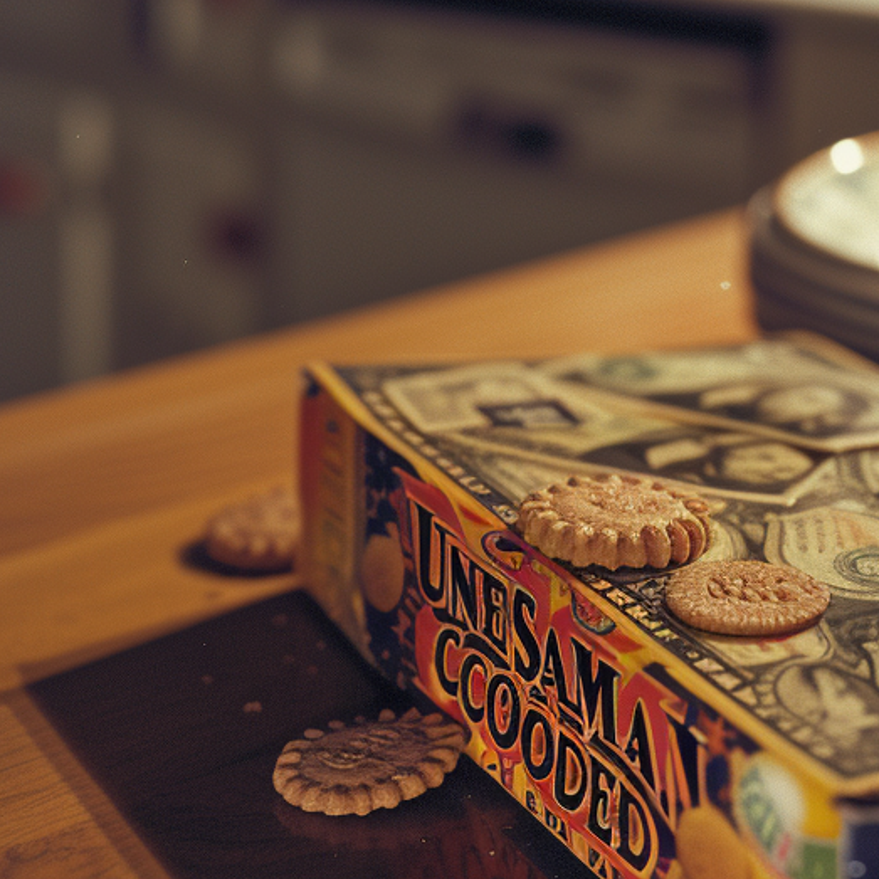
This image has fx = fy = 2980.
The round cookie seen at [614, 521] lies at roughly 764 millimetres from the camera.
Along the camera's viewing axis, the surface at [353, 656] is 830 millimetres out.
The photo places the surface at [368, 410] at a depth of 821 millimetres.
